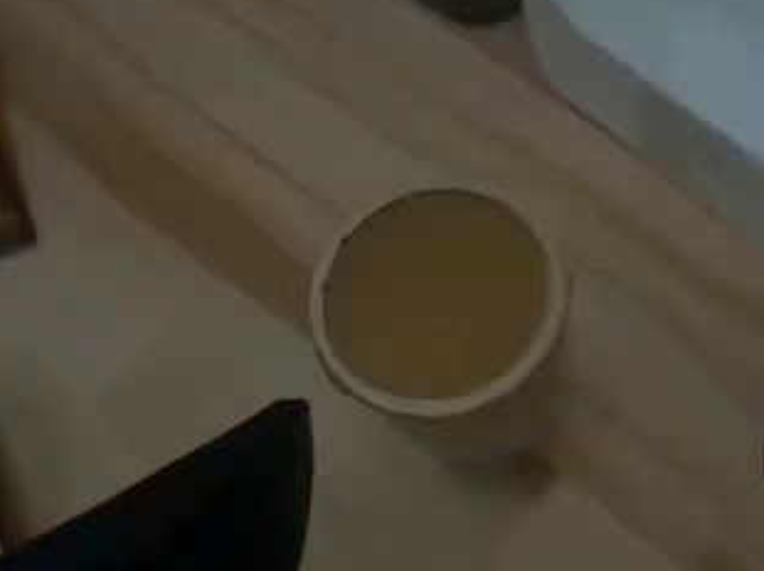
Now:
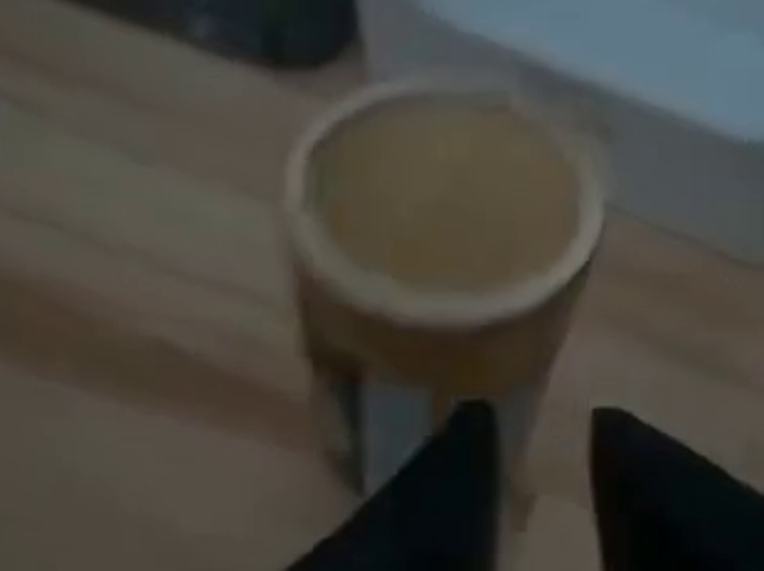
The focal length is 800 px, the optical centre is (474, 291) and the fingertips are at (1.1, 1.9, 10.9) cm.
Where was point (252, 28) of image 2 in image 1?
out of view
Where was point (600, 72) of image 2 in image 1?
[716, 116]
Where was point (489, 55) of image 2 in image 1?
[622, 74]
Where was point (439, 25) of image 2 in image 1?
[582, 38]
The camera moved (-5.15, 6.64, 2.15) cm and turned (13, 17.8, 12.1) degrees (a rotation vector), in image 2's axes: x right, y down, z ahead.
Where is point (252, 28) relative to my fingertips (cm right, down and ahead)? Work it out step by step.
Same point in image 1: out of view, so can't triangulate
Depth: about 30.7 cm
Right of the camera = (x - centre x) * depth / focal length = (252 - 474) * 30.7 / 800 = -8.5 cm
Down from the camera = (y - centre y) * depth / focal length = (28 - 291) * 30.7 / 800 = -10.1 cm
Offset = (right, down, depth) - fingertips = (-8.5, -10.1, 30.7) - (1.1, 1.9, 10.9) = (-9.6, -12.0, 19.8) cm
Would the fingertips close on that exact spot? no
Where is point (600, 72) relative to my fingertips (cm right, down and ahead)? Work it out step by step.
Same point in image 1: (716, 116)
Lens distortion: small
With the camera's turn undone = (716, 116) rotated by (-13, -17.8, -12.1) degrees = (438, 285)
Shift in y = 285 - 72 = 213 px
Pixels from centre = 285 - 291 = -6 px
Depth = (focal length * move down - pixels from centre * move ahead) / shift = (800 * 6.64 - (-6) * 2.15) / 213 = (5312 - (-12.9)) / 213 = 5324.9 / 213 = 25.0 cm
Right of the camera = (x - centre x) * depth / focal length = (600 - 474) * 25.0 / 800 = 3.9 cm
Down from the camera = (y - centre y) * depth / focal length = (72 - 291) * 25.0 / 800 = -6.8 cm
Offset = (right, down, depth) - fingertips = (3.9, -6.8, 25.0) - (1.1, 1.9, 10.9) = (2.8, -8.7, 14.1) cm
Would the fingertips close on that exact spot? no
